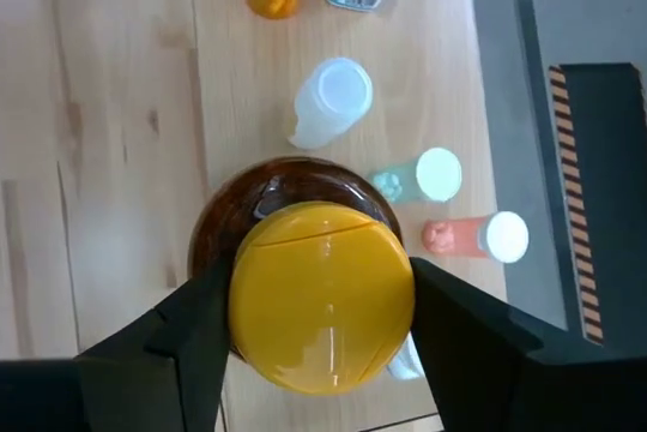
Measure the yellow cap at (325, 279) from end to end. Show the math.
Actual span ≈ 4.5 cm
Opposite edges: (300, 392), (342, 207)
Apparent span = √((342 - 300)² + (392 - 207)²) = 190 px
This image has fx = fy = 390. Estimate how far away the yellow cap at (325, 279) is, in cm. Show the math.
Depth = focal length · actual span / apparent span = 390 · 4.5 / 190 = 9.2 cm
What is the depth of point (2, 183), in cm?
32.8
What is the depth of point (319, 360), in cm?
9.2
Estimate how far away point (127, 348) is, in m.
0.060
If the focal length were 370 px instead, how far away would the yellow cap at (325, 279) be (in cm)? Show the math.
Depth = focal length · actual span / apparent span = 370 · 4.5 / 190 = 8.8 cm
